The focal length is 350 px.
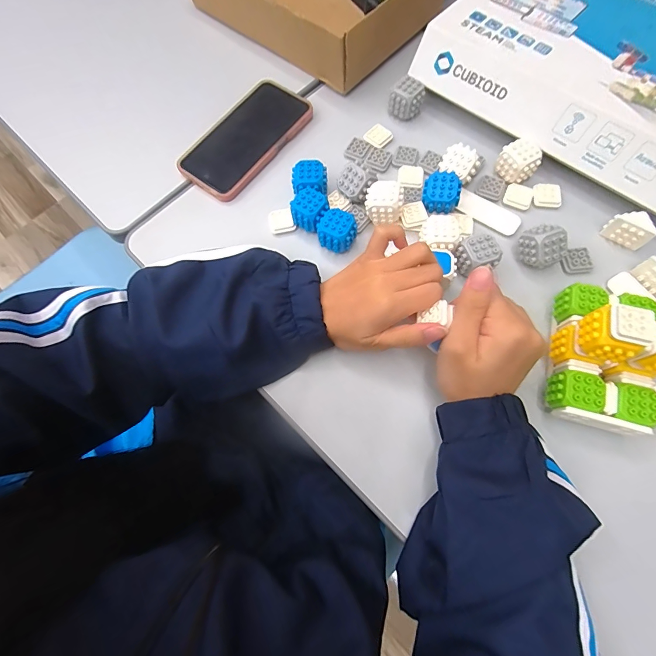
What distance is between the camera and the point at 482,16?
38.9cm

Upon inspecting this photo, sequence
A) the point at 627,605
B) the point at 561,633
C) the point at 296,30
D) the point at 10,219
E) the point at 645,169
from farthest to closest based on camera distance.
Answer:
the point at 10,219 > the point at 296,30 > the point at 645,169 > the point at 627,605 > the point at 561,633

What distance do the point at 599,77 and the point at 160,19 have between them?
1009mm

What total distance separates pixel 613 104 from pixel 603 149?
0.041 metres

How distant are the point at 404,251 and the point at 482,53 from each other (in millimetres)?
272

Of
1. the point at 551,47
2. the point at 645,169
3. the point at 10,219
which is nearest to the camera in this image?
the point at 645,169

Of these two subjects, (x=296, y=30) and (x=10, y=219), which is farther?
(x=10, y=219)

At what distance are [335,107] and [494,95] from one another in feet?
0.614

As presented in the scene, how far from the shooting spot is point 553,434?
303mm

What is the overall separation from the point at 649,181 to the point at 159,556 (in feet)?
1.729

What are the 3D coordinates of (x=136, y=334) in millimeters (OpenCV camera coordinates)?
(-162, 5, 298)

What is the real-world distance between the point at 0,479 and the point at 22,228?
1254mm

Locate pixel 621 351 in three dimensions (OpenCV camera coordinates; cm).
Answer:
(21.2, 1.7, 25.5)

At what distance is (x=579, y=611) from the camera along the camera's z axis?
0.230 m

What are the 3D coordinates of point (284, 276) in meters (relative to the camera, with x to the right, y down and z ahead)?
(-0.040, -0.047, 0.323)

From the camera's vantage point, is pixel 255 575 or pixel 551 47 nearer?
pixel 255 575

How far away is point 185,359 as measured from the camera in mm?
306

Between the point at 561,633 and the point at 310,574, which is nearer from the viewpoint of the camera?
the point at 561,633

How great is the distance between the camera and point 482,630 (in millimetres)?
230

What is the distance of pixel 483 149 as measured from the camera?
42.8 centimetres

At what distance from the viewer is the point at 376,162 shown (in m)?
0.410

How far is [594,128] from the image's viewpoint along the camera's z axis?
1.138 ft

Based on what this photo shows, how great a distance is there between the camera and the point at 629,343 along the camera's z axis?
0.248 metres
